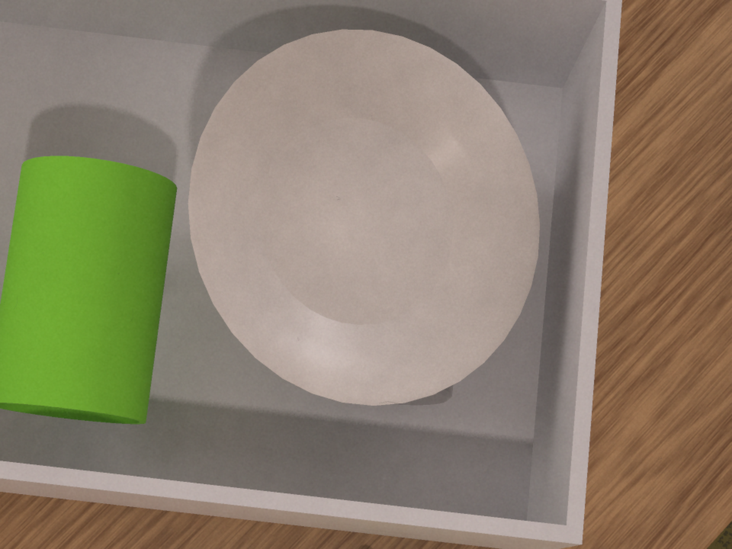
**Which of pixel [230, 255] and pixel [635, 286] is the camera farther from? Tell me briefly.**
That would be pixel [635, 286].

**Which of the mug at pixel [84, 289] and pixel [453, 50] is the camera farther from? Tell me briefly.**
That would be pixel [453, 50].

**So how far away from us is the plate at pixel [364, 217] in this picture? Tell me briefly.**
Around 648mm.

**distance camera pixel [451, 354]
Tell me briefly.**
643mm, roughly.

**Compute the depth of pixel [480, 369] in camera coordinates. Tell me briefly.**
About 738mm from the camera.

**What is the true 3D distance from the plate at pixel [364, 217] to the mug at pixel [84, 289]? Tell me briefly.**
131mm

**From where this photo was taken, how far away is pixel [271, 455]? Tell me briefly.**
Estimated at 723mm.

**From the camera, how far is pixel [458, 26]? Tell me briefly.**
That's 708mm.

